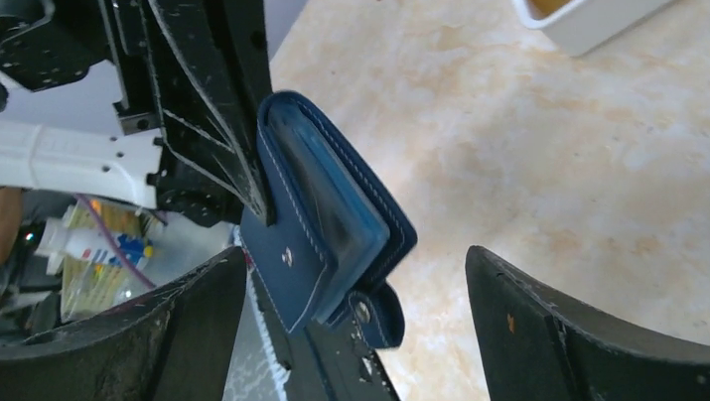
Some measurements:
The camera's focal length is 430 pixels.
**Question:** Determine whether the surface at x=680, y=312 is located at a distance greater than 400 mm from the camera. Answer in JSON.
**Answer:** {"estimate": false}

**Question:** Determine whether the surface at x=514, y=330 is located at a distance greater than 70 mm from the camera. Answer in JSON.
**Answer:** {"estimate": true}

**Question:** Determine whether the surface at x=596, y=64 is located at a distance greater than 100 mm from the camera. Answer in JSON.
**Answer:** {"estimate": true}

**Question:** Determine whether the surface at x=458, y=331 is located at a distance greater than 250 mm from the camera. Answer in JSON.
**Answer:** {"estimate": true}

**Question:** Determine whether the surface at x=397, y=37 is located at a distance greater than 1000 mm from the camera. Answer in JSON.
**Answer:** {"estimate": false}

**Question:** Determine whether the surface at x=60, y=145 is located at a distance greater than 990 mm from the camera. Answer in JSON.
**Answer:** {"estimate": false}

